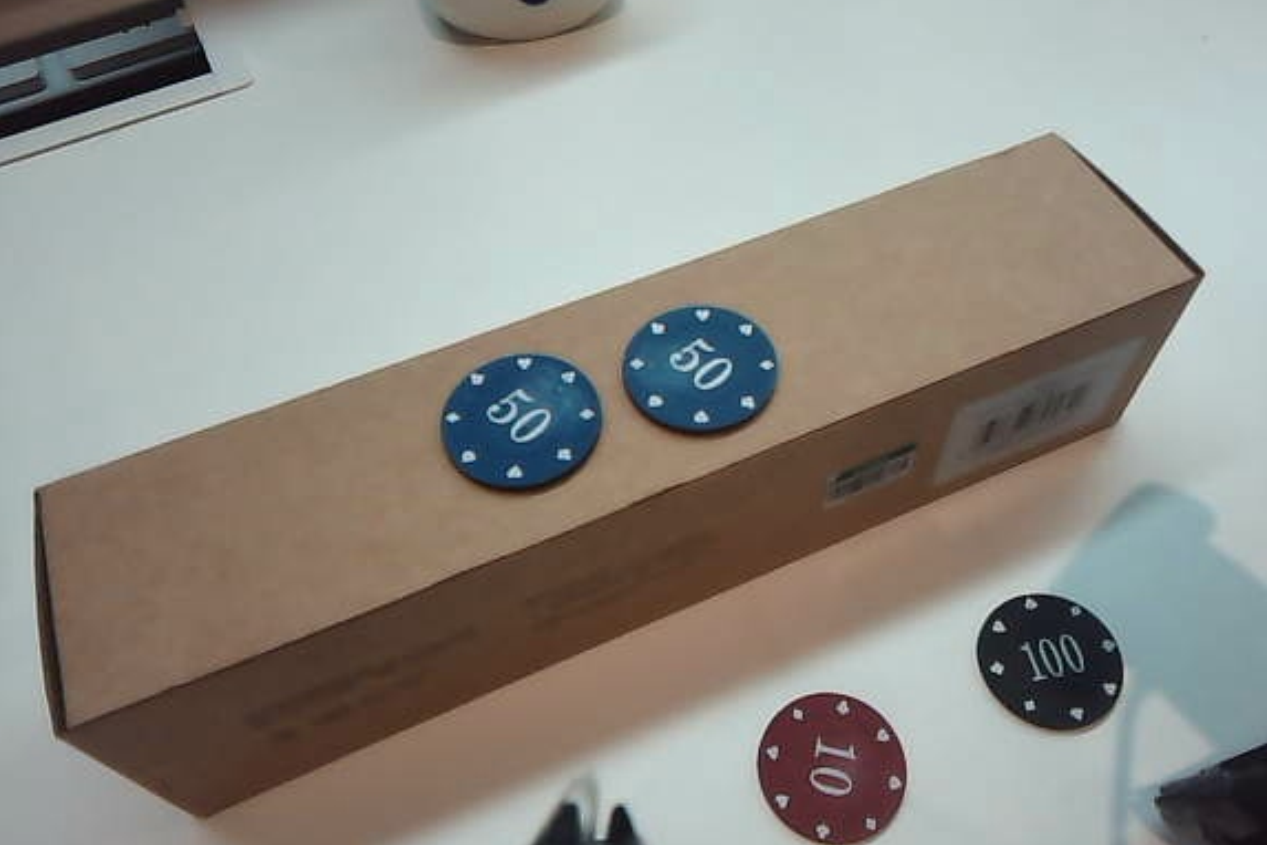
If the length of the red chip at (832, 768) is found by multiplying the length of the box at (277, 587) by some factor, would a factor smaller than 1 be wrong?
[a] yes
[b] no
b
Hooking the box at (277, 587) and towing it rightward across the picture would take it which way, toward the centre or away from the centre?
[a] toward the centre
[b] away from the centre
a
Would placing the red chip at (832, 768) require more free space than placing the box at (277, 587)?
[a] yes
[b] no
b
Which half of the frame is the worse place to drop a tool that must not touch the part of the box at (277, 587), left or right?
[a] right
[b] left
b
